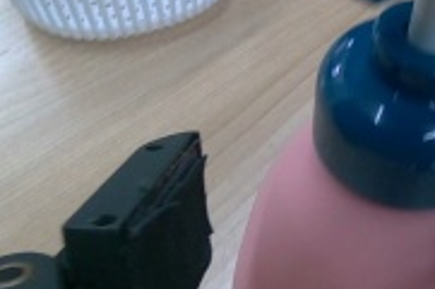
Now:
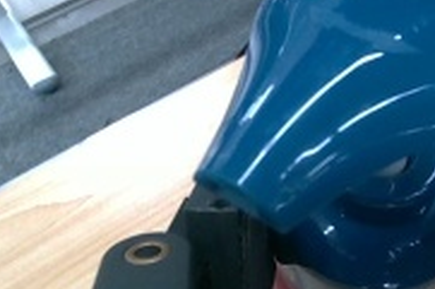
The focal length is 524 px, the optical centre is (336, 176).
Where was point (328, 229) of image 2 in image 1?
moved
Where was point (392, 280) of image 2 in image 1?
moved
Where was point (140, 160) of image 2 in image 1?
out of view
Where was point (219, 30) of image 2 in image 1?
out of view
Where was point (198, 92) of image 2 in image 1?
out of view
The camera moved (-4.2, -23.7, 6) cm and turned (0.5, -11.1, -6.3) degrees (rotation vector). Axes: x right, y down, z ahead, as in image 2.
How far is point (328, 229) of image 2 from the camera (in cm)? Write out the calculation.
In image 1: it moved, so can't triangulate
Depth by eye ≈ 8.2 cm
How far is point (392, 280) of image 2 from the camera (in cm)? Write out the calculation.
In image 1: it moved, so can't triangulate
Depth by eye ≈ 8.2 cm
